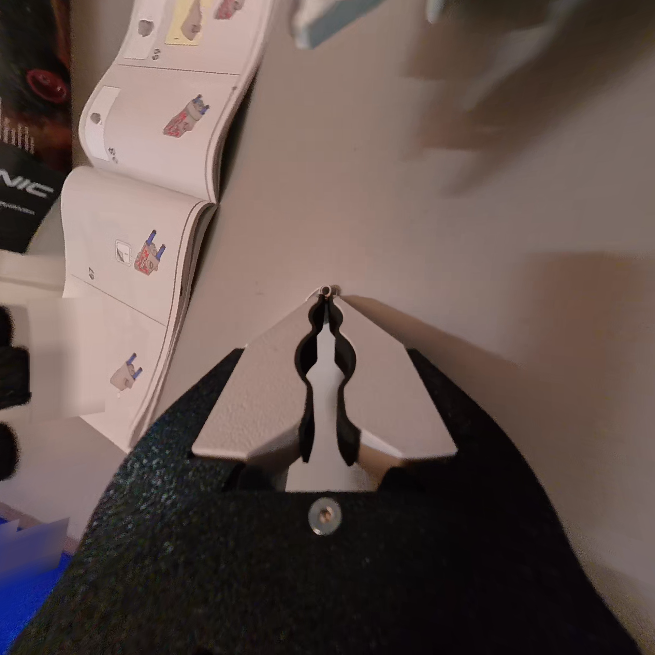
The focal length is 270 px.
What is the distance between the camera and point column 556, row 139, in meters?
0.127
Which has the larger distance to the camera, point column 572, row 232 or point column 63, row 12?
point column 63, row 12
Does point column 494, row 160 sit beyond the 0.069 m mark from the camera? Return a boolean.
True
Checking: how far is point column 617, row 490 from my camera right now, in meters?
0.120
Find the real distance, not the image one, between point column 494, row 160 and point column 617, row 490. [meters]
0.160
